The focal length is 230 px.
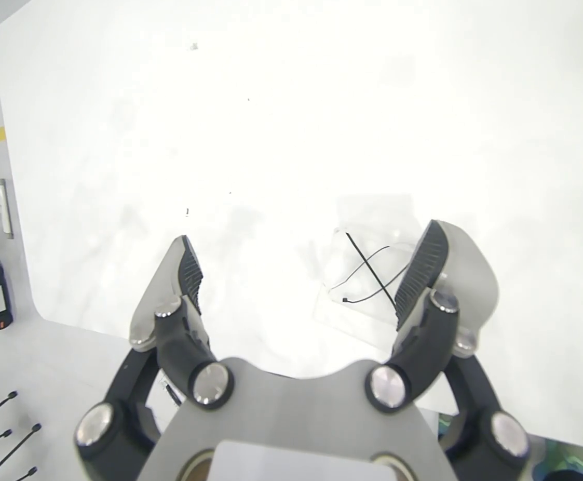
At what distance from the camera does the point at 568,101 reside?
15.1 centimetres

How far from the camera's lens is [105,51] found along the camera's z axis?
33.4 centimetres

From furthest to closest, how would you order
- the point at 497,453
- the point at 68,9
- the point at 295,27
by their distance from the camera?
the point at 68,9 > the point at 295,27 > the point at 497,453

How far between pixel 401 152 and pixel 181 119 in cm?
27.6

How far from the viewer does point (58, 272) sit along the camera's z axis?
1.566ft

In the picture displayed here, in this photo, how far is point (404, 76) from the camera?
0.189 meters

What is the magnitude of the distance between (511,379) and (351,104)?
0.931ft

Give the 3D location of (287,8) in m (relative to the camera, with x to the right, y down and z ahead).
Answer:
(-0.004, -0.239, 0.218)

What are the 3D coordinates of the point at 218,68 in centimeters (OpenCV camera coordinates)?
(-8.7, -20.7, 26.3)

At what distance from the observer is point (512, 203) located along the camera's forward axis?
17.7cm

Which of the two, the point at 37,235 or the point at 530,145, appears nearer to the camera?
the point at 530,145

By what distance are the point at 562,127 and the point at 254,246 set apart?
11.52 inches

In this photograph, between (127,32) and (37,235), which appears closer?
(127,32)

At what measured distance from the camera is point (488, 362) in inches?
8.14

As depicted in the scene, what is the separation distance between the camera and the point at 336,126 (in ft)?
0.724

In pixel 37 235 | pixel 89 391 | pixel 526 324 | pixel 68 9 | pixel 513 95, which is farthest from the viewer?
pixel 89 391

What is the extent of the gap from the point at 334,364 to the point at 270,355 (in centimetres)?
8.2

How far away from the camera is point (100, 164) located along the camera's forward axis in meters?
0.379

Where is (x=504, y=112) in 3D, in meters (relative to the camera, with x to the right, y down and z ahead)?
(0.168, -0.101, 0.167)

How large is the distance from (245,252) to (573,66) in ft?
1.079

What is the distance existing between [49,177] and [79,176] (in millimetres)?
94

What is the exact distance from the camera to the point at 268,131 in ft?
0.826

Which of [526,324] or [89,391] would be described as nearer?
[526,324]
